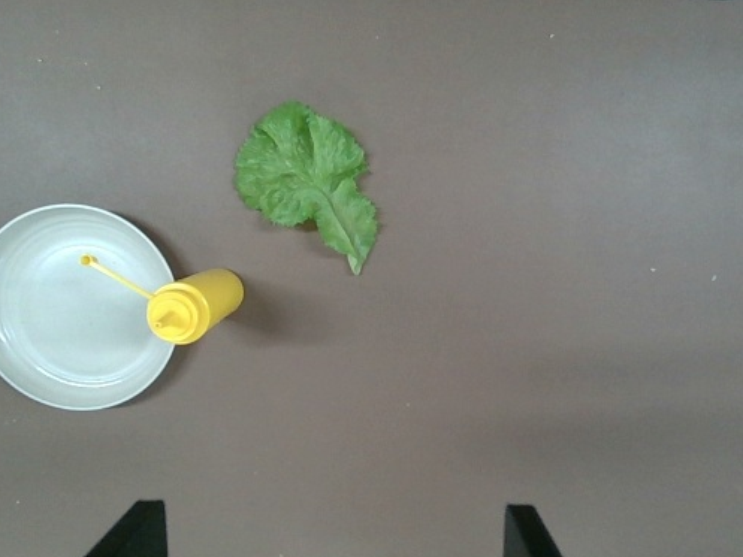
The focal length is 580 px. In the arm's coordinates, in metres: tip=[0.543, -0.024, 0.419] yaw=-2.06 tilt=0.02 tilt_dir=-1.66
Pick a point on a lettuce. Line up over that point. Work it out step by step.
Lettuce: at (308, 178)
Where the gripper would land: (355, 321)
Offset right in the image ≈ -0.043 m
Offset up in the image ≈ 0.140 m
Image right, in the arm's axes = (cos(yaw), sin(yaw)) = (cos(-2.06), sin(-2.06)) = (-0.470, -0.883)
Image up, in the arm's axes = (-sin(yaw), cos(yaw)) = (0.883, -0.470)
Move = offset right × image right + offset up × image up = -0.043 × (-0.470, -0.883) + 0.140 × (0.883, -0.470) = (0.144, -0.028) m
New position = tip + move = (0.543, -0.024) + (0.144, -0.028) = (0.687, -0.052) m
Distance to move = √(0.144² + (-0.028)²) = 0.147 m
Already lined up (within 0.02 m)? 0.147 ≥ 0.02, so no
